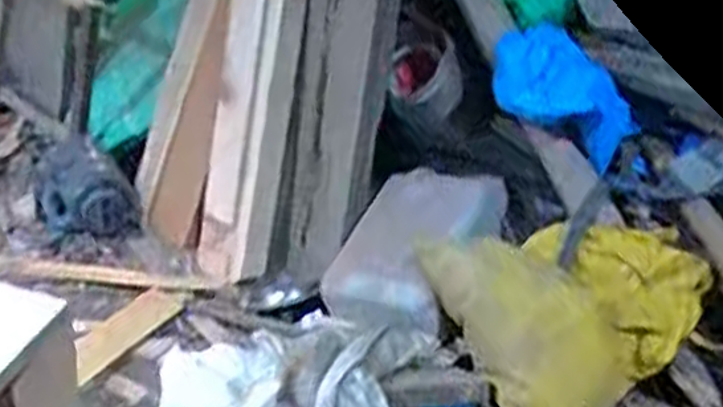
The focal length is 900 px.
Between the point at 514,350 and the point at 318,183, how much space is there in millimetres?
517

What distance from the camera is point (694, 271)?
1.208m

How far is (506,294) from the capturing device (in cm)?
121.1

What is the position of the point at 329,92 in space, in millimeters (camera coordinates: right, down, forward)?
(-55, -188, 1516)

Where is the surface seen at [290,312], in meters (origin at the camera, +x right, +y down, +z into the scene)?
(-0.114, 0.174, 1.440)

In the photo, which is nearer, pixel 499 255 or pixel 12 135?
pixel 499 255

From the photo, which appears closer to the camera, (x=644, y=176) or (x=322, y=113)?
(x=644, y=176)

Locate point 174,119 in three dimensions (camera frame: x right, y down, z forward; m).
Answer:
(-0.367, -0.163, 1.757)

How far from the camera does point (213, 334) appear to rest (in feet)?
4.553

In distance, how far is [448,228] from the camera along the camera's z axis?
1.428 m

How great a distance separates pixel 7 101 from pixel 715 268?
1.869 m

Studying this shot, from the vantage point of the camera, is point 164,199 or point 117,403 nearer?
point 117,403

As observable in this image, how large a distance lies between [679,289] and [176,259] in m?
0.889

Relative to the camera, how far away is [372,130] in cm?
150.1

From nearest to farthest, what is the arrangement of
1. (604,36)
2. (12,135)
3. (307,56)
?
(604,36)
(307,56)
(12,135)

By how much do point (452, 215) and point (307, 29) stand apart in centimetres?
38.8

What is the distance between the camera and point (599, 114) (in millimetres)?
1259

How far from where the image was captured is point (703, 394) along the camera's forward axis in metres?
1.174

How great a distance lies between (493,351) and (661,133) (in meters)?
0.432

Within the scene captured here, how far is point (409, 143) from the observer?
59.77 inches

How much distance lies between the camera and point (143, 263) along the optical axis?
1627 millimetres

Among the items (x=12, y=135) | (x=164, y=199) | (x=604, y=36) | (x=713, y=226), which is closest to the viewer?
(x=713, y=226)

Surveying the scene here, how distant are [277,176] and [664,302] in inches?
26.38
